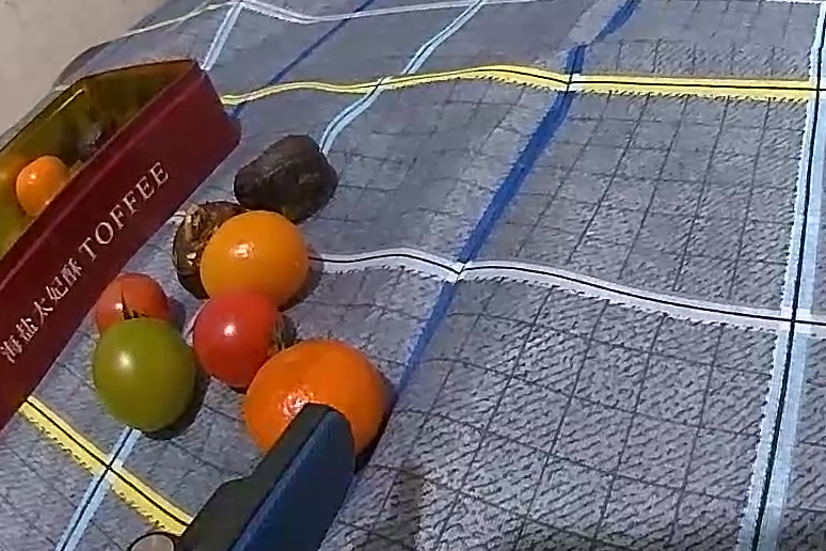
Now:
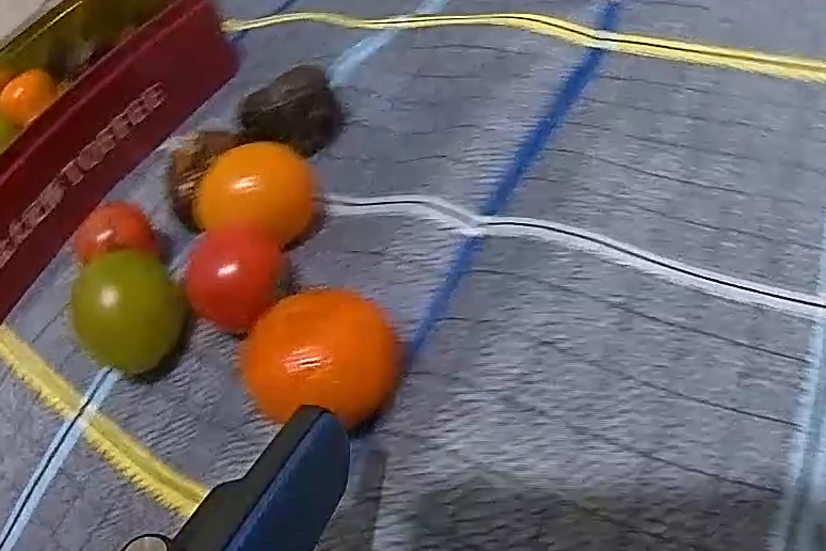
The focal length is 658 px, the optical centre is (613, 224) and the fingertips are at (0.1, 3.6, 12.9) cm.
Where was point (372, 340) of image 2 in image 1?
[361, 383]
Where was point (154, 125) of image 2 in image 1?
[161, 200]
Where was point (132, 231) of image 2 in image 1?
[146, 299]
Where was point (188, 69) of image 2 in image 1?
[191, 143]
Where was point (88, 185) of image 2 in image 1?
[103, 261]
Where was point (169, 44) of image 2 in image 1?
[172, 120]
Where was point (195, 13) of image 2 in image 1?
[195, 89]
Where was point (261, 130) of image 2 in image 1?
[257, 199]
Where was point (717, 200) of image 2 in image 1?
[681, 227]
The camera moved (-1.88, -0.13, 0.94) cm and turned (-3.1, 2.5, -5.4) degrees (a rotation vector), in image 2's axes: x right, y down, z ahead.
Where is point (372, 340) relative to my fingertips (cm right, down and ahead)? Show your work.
Same point in image 1: (361, 383)
Lens distortion: too large to triangulate
Depth ≈ 14.0 cm
Right of the camera ≈ -5.5 cm
Down from the camera ≈ 2.6 cm
Offset = (right, down, depth) − fingertips = (-5.5, 2.6, 14.0) − (0.1, 3.6, 12.9) = (-5.6, -1.0, 1.1) cm
Between the fingers? no
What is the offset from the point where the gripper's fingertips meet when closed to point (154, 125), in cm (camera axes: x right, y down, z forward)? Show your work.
Same point in image 1: (161, 200)
Lens distortion: large, but it mostly cancels out here
Without the rotation = (161, 200) rotated by (3.1, -2.5, 5.4) degrees = (121, 117)
Disparity in x = 121 − 154 = -33 px
Pixels from centre = 121 − 613 = -492 px
Depth = (focal length × move right − pixels from centre × move ahead) / disparity = (658 × (-1.88) − (-492) × 0.94) / (-33) = (-1237.04 − (-462.48)) / (-33) = -774.56 / (-33) = 23.5 cm
Right of the camera ≈ -20.2 cm
Down from the camera ≈ -4.4 cm
Offset = (right, down, depth) − fingertips = (-20.2, -4.4, 23.5) − (0.1, 3.6, 12.9) = (-20.3, -8.0, 10.6) cm
Between the fingers? no
